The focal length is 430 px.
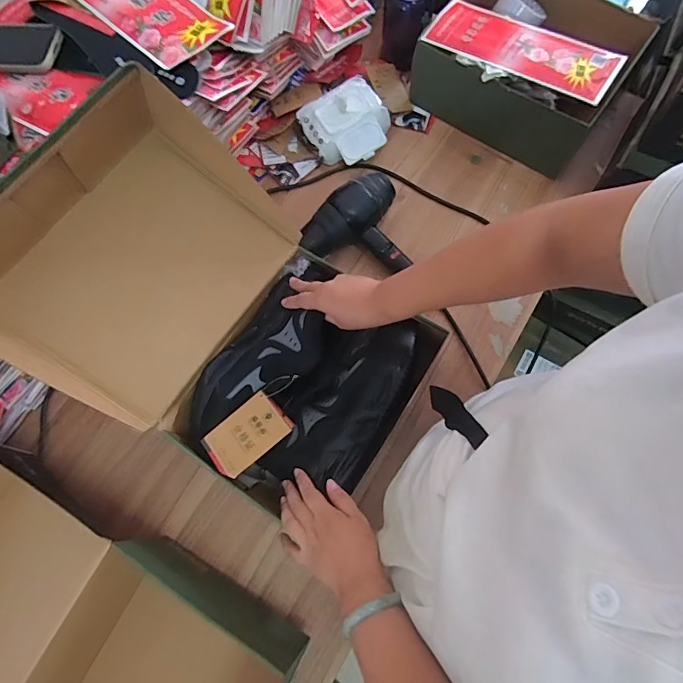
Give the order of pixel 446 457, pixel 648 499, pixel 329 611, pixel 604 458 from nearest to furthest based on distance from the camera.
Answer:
pixel 648 499, pixel 604 458, pixel 446 457, pixel 329 611

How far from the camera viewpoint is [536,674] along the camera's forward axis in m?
0.190

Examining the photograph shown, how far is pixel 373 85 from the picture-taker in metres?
0.794

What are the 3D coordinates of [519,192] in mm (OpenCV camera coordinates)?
(324, -270, 763)

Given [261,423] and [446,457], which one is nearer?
[446,457]

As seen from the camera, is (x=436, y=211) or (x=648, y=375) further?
(x=436, y=211)

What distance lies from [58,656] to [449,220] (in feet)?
3.095

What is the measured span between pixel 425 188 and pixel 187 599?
0.714 meters

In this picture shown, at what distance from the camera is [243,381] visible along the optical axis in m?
0.565

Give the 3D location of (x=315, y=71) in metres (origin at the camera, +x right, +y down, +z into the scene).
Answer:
(-0.051, -0.531, 0.826)

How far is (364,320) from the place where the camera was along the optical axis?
0.520 m

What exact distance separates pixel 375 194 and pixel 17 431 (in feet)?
2.195

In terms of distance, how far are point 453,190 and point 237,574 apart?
71.7 cm

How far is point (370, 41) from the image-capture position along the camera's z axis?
828mm

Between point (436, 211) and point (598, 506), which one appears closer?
point (598, 506)

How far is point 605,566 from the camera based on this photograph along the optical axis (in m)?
0.186

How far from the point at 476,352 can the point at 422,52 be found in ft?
1.693

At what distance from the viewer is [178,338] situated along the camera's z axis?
0.604 meters

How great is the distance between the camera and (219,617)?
479mm

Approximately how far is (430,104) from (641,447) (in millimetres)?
770

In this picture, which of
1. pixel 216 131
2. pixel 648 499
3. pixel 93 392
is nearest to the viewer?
pixel 648 499

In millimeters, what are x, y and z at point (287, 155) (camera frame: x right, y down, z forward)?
(-102, -352, 801)

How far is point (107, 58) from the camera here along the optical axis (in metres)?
0.571
